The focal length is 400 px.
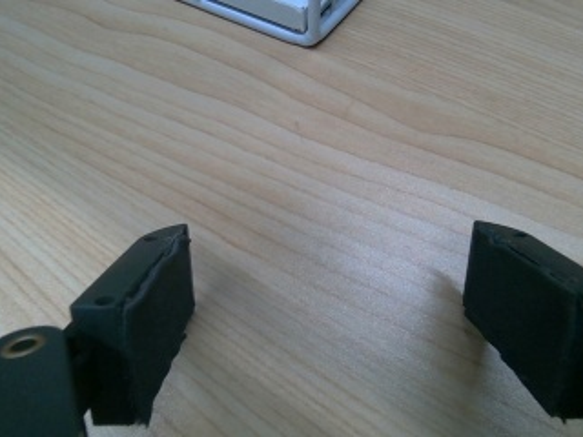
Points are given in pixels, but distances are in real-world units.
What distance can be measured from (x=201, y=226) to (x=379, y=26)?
0.149 m

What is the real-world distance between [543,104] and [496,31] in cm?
5.5

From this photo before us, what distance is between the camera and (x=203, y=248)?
6.08 inches

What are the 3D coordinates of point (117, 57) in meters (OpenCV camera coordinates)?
(-0.093, -0.086, 0.211)

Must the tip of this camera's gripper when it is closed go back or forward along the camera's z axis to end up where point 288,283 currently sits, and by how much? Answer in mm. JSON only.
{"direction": "forward", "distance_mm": 34}

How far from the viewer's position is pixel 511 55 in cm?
20.2

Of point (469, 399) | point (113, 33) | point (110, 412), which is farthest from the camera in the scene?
point (113, 33)

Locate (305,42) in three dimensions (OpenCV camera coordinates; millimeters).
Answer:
(7, -92, 206)

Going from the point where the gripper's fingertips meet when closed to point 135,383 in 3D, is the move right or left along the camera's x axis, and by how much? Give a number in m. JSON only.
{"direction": "left", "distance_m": 0.038}

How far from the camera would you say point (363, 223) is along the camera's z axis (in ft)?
0.516

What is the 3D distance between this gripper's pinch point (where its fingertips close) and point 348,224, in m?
0.047

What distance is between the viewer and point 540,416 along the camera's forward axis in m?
0.122

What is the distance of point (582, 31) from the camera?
208 millimetres

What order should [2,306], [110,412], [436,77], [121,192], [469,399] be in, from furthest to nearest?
[436,77] → [121,192] → [2,306] → [469,399] → [110,412]

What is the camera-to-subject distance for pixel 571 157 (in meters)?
0.169

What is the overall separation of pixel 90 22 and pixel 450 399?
258 mm

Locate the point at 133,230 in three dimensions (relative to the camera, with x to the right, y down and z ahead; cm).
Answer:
(-6.3, 0.5, 16.0)

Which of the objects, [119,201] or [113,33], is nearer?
[119,201]

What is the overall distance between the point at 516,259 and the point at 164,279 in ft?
0.244

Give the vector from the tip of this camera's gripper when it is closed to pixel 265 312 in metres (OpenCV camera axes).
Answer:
(-0.020, 0.025, 0.029)

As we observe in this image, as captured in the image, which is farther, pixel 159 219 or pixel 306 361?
pixel 159 219

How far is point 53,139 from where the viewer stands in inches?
7.26

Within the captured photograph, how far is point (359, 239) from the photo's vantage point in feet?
0.504

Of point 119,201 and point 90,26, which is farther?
point 90,26

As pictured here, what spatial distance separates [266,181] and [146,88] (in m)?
0.085

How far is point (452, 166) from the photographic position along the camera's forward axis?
0.169 metres

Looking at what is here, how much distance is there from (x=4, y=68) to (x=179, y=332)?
7.96 inches
